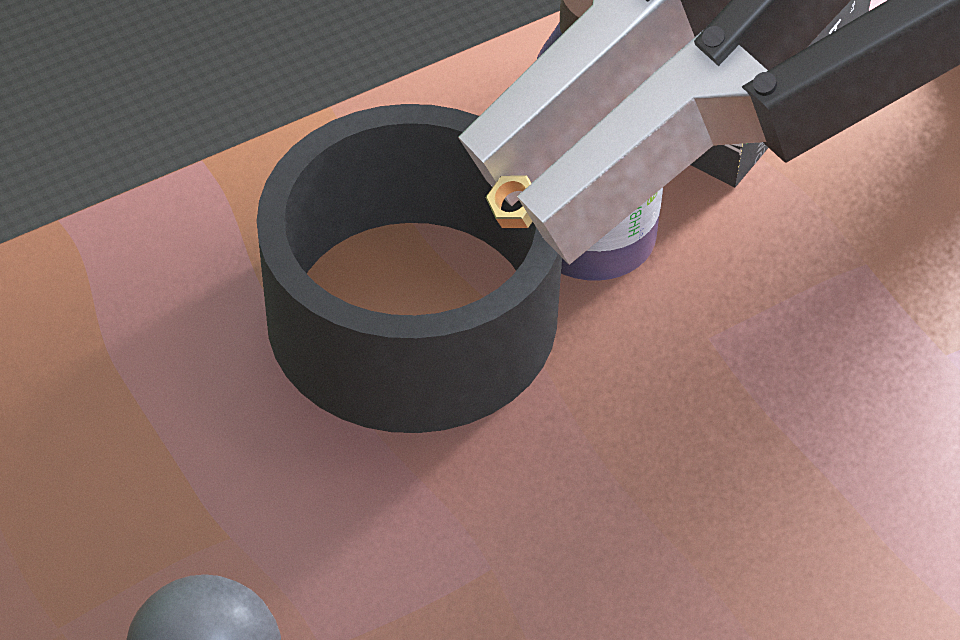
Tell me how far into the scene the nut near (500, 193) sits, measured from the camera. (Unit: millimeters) 443 millimeters
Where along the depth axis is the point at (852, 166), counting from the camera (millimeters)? 727 millimeters
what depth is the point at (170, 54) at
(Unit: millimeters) 1753 millimeters
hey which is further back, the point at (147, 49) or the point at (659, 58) The point at (147, 49)
